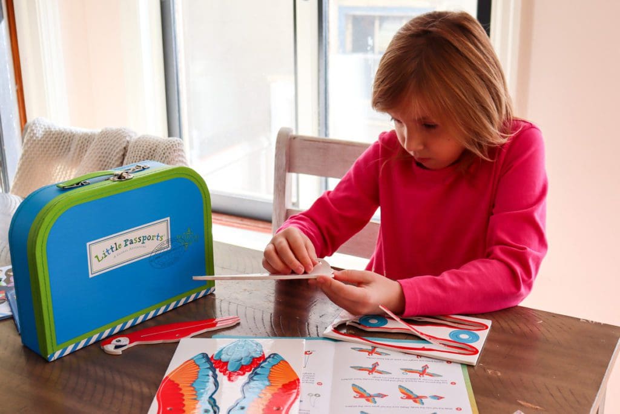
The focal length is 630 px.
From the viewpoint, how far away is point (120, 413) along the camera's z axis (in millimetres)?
678

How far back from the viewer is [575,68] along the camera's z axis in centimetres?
145

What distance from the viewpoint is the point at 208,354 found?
2.57ft

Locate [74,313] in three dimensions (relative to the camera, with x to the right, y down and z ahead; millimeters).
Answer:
(-300, 136, 805)

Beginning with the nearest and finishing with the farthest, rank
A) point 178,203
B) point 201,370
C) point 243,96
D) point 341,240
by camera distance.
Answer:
point 201,370
point 178,203
point 341,240
point 243,96

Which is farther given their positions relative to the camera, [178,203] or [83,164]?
[83,164]

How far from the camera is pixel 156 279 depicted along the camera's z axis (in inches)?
35.3

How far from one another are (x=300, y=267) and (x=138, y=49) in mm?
1618

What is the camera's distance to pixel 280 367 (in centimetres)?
74

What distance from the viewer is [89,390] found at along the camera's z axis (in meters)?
0.72

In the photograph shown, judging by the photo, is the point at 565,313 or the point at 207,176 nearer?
the point at 565,313

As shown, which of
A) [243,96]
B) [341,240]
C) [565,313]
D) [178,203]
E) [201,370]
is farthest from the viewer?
[243,96]

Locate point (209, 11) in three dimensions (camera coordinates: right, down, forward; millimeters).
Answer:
(-355, -686, 2223)

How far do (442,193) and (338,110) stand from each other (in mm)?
996

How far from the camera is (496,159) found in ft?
3.44

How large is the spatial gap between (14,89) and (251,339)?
1992 millimetres

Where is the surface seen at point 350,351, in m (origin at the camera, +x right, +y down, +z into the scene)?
(0.05, 0.18, 0.78)

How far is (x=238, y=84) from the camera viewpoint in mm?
2232

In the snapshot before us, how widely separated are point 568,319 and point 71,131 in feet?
4.65

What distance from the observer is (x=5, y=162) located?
8.07ft

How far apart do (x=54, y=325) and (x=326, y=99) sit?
55.5 inches

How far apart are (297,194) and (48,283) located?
57.0 inches

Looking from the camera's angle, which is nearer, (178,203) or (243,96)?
(178,203)
